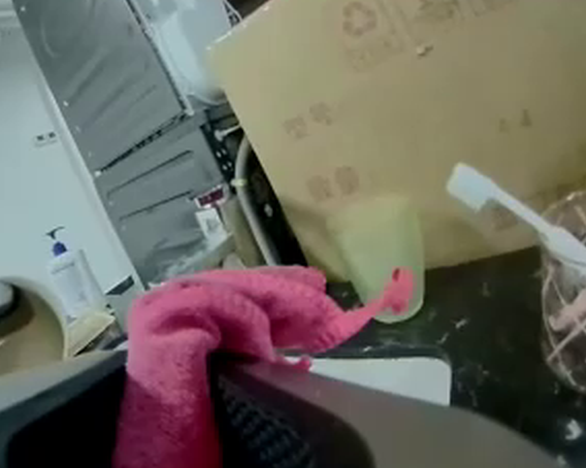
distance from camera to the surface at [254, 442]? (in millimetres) As far as I can tell, the surface at [254, 442] is 81 mm from the camera.
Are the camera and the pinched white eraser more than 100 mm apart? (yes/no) I can't find the pinched white eraser in this picture.
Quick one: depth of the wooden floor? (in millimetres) This image doesn't seem to have a wooden floor in it.
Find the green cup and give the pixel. [378, 250]
